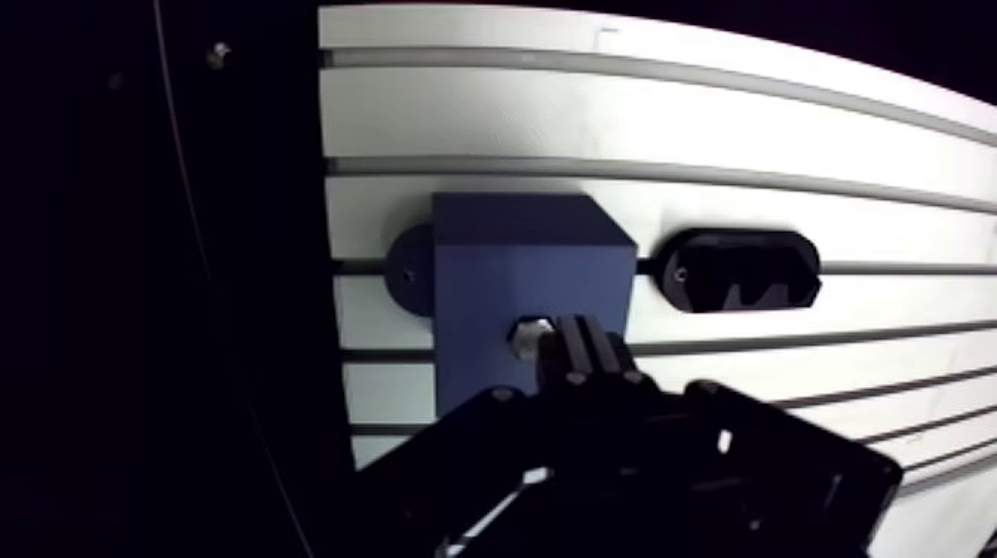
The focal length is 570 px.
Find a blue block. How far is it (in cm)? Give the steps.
Pixel: (534, 254)
Edges: (435, 304), (628, 304)
Size in the image = 628 - 435 = 193 px
Actual size ≈ 7.3 cm
Depth = focal length · actual size / size in the image = 570 · 7.3 / 193 = 21.6 cm
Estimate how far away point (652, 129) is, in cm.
25.6
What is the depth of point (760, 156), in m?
0.265
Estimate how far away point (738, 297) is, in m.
0.256
